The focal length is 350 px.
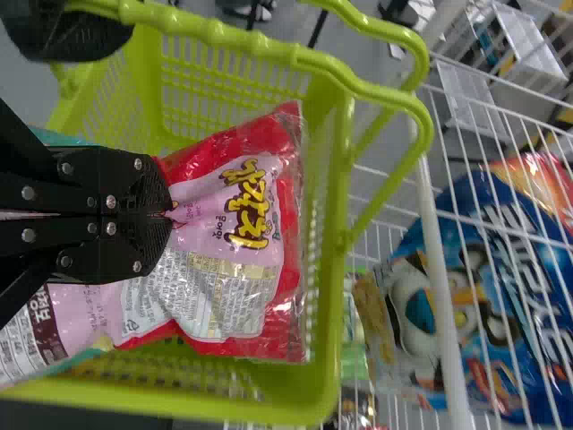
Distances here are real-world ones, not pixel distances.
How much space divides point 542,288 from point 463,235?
3.52 inches

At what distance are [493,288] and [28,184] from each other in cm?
39.2

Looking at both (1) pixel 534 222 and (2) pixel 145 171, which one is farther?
(1) pixel 534 222

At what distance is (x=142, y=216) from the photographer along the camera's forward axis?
0.14m

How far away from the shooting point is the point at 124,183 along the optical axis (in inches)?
5.07

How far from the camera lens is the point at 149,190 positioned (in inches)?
5.74

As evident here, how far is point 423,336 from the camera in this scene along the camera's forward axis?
40.4 cm

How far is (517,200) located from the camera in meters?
0.38

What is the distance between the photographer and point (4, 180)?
8.4 cm

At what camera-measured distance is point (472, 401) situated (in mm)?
349

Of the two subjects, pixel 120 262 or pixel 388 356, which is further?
pixel 388 356

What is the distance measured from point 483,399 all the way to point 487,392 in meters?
0.01

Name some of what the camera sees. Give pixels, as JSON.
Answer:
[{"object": "pink-and-red snack bag", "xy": [238, 223]}]

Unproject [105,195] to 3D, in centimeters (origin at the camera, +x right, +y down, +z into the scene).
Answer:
(-6.3, -0.6, 11.9)

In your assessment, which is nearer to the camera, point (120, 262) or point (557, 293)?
point (120, 262)

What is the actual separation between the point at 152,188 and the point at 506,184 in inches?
15.15

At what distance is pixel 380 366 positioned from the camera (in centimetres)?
46.3

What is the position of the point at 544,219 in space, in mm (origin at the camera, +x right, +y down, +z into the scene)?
(263, 6, 362)
